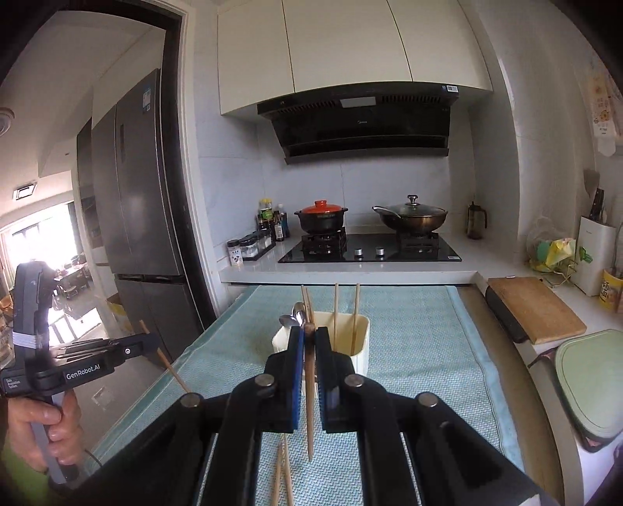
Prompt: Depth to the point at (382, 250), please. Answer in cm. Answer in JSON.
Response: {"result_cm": 92.0}

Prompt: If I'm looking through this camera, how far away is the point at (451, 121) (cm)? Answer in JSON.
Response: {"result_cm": 96.5}

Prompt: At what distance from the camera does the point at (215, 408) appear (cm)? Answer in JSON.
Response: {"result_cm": 6.5}

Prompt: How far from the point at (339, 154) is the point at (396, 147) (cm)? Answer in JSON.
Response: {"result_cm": 30.3}

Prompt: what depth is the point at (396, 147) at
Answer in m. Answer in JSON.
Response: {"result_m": 1.041}

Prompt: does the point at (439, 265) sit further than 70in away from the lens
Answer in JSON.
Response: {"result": false}

